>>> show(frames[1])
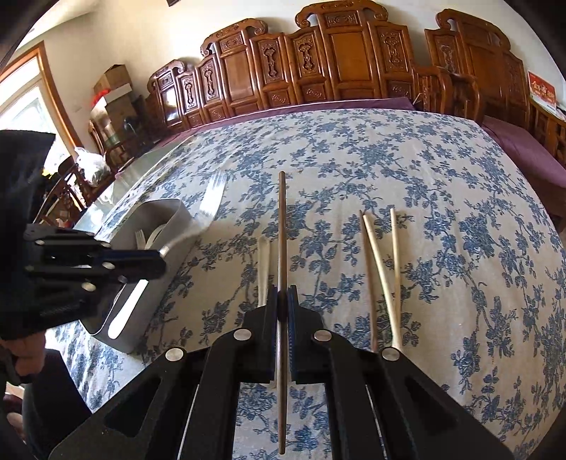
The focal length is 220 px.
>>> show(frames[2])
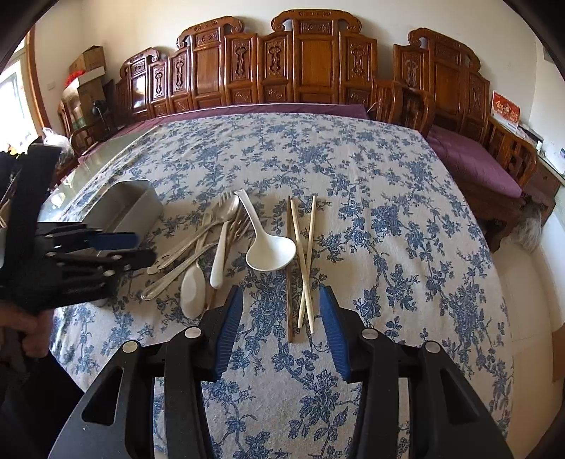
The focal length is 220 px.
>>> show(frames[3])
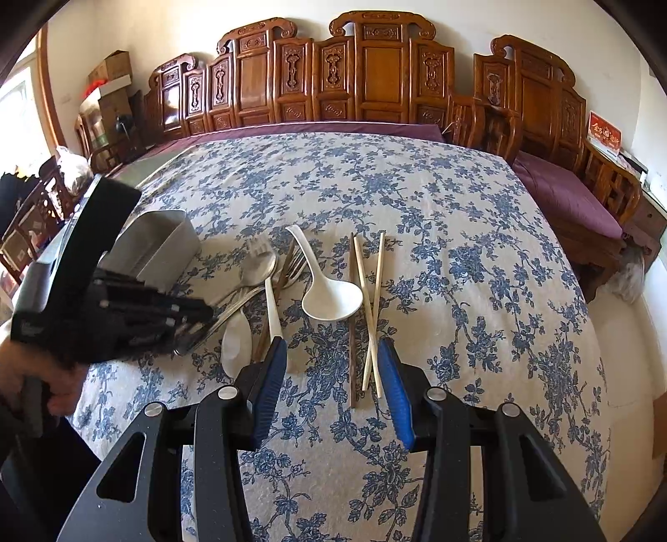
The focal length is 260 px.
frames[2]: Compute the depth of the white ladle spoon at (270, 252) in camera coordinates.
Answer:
Roughly 247 mm.
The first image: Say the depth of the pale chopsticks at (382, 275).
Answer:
It's 173 mm away.
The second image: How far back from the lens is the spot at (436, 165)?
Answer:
That's 392 mm.
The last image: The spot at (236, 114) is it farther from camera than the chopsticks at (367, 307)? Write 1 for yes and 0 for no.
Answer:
1
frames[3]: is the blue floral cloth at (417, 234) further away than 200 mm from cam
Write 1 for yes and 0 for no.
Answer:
1
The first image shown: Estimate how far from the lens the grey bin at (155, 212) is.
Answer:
Estimated at 310 mm.
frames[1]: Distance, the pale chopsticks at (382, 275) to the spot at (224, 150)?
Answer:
approx 471 mm
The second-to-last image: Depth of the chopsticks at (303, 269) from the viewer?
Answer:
It's roughly 234 mm from the lens.
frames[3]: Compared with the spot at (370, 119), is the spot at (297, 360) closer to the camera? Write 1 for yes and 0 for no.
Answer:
1
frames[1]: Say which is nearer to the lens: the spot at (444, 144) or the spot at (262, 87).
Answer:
The spot at (444, 144), I think.
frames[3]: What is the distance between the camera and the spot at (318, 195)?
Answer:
Approximately 386 mm.
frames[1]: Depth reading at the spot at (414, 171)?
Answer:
About 268 mm.
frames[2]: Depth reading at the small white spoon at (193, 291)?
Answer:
Its depth is about 212 mm.
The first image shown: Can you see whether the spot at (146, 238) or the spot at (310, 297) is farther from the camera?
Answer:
The spot at (146, 238) is the more distant one.
